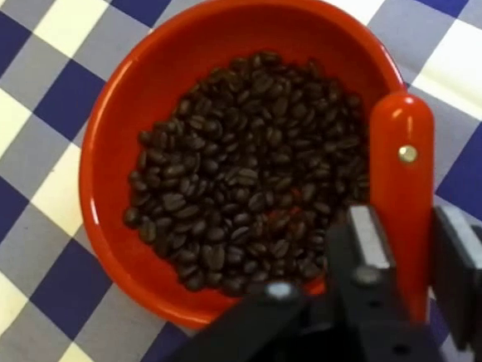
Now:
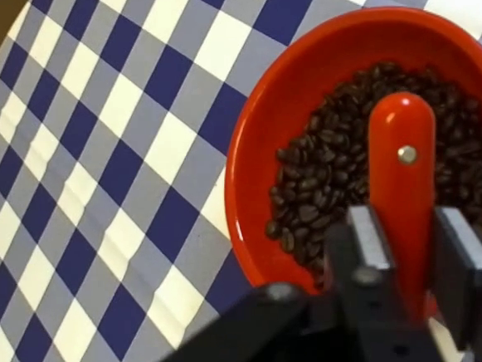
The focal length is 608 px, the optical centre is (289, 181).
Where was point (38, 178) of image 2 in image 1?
out of view
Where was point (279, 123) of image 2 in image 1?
[145, 102]
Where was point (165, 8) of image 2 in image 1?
out of view
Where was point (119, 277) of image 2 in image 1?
out of view
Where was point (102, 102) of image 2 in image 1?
out of view
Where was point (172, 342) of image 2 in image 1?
out of view
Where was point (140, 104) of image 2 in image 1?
out of view
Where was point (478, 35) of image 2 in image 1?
hidden
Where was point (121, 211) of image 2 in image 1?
out of view
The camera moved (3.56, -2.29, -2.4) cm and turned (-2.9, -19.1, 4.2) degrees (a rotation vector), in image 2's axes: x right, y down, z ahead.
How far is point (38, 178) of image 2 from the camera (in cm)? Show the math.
Match in image 1: out of view, so can't triangulate
Depth: about 57.0 cm
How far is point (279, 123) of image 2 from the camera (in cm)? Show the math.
Match in image 1: (145, 102)
Lens distortion: small
With the camera's turn undone = (145, 102) rotated by (2.9, 19.1, -4.2) degrees = (344, 76)
Shift in x = 344 - 279 = 65 px
Pixels from centre = 344 - 289 = 55 px
Depth = (focal length * move right - pixels from centre * move ahead) / shift = (608 * 3.56 - 55 * (-2.4)) / 65 = (2164.48 - (-132)) / 65 = 2296.48 / 65 = 35.3 cm
